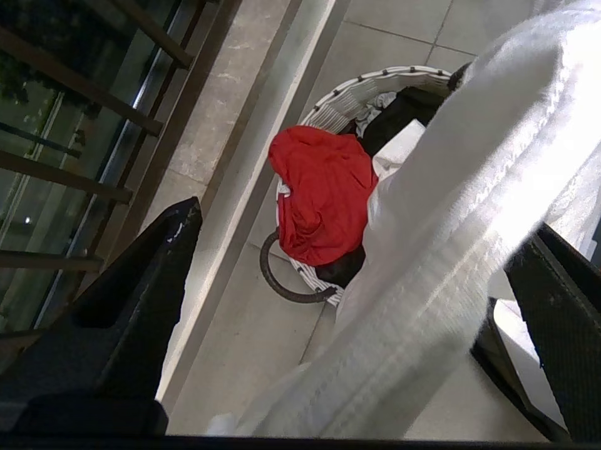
Prompt: What distance is the red cloth at (x=320, y=187) from the camera at?
Response: 0.578m.

Prompt: Could you work out the distance between the red cloth at (x=320, y=187) and the laundry basket at (x=362, y=87)?
Response: 0.188m.

Prompt: The spot at (x=232, y=317) closer than the laundry basket at (x=362, y=87)? Write 1 for yes and 0 for no.
Response: 0

Prompt: Let me know the depth of the spot at (x=291, y=145).
Response: 0.589m.

